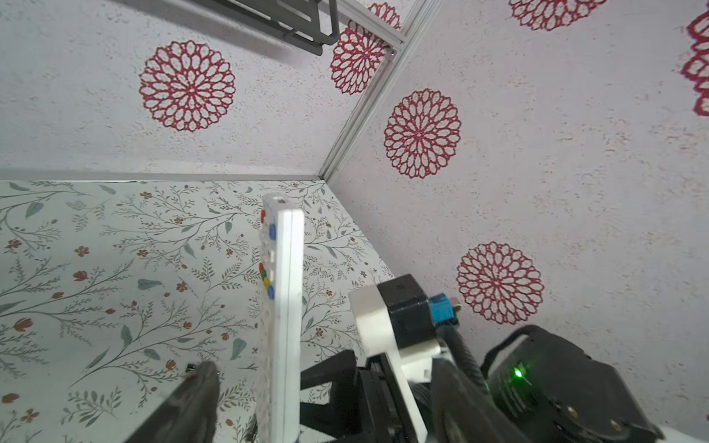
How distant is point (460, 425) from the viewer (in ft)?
0.268

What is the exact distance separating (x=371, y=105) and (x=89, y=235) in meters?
0.689

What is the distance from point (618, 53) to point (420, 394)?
620 mm

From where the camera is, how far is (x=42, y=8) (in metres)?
0.322

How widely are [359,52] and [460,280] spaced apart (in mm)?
573

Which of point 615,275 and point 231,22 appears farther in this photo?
point 615,275

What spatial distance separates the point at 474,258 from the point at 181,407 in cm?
71.0

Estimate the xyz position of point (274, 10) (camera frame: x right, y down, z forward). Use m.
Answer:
(-0.117, -0.287, 0.398)

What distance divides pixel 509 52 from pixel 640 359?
0.574m

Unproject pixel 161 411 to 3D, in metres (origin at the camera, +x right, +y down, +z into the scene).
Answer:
(-0.046, 0.043, 0.066)

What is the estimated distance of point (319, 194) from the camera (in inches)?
32.53

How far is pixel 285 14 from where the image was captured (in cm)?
41.2

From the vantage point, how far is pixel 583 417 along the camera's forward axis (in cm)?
16.4

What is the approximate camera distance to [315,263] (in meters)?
0.632

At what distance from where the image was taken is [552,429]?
0.170 m

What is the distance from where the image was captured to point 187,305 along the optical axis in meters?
0.419

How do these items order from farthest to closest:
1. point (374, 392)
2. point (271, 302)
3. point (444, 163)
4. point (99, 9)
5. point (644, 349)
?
point (444, 163) → point (644, 349) → point (99, 9) → point (374, 392) → point (271, 302)

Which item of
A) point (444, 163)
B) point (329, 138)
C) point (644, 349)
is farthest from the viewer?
point (329, 138)

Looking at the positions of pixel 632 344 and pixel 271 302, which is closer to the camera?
pixel 271 302

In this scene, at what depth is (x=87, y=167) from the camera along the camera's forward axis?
478 mm

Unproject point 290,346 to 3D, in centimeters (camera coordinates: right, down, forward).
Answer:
(-3.8, 6.7, 16.6)

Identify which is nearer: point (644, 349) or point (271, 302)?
point (271, 302)

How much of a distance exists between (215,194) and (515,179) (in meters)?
0.639
